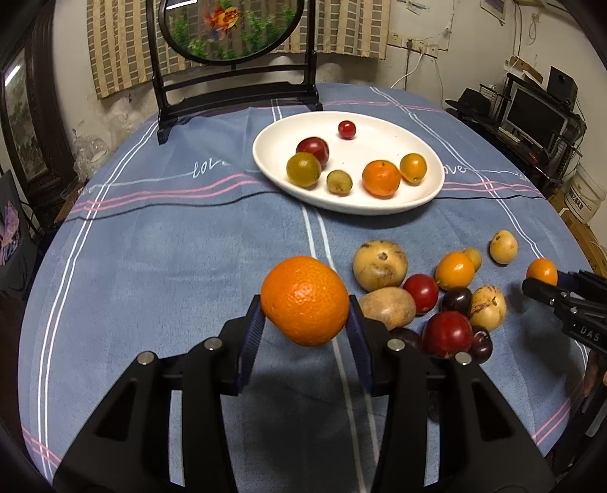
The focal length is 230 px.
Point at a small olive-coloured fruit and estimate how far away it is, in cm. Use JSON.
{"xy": [338, 180], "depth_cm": 24.0}
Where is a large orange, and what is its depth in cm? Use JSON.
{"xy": [304, 297], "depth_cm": 9.5}
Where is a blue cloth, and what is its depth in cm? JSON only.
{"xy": [165, 248], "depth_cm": 20.5}
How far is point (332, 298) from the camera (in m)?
0.099
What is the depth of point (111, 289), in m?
0.170
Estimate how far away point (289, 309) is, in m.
0.094
